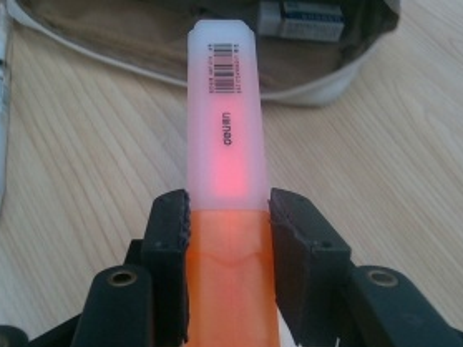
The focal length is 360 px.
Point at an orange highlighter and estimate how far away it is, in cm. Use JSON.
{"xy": [233, 327], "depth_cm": 7.6}
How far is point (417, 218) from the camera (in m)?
0.155
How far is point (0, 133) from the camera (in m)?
0.173
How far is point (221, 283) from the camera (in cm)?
8.0
